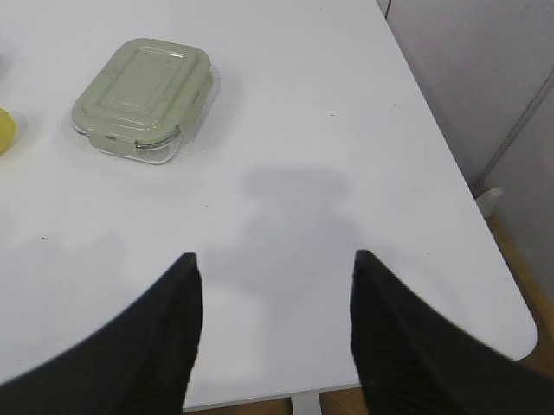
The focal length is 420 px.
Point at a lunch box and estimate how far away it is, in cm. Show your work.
Location: (143, 96)
Endpoints: (106, 152), (192, 46)
Apparent size = √((192 - 106)² + (152 - 46)²) = 136 px
Physical size ≈ 14.1 cm
Distance from the camera = focal length · physical size / apparent size = 420 · 14.1 / 136 = 43.5 cm
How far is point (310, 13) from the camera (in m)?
0.597
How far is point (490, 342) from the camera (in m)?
0.333
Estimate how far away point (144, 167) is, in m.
0.422
